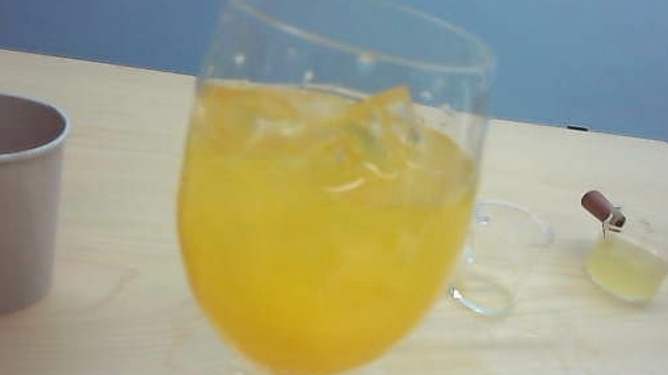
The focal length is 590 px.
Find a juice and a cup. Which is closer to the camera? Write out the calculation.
Juice: at (629, 270), depth ≈ 47.5 cm
Cup: at (8, 135), depth ≈ 31.0 cm
Depths: 31.0 < 47.5
Closer to the camera: cup
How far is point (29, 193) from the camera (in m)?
0.274
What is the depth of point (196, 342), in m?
0.320
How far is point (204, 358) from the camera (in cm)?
31.2
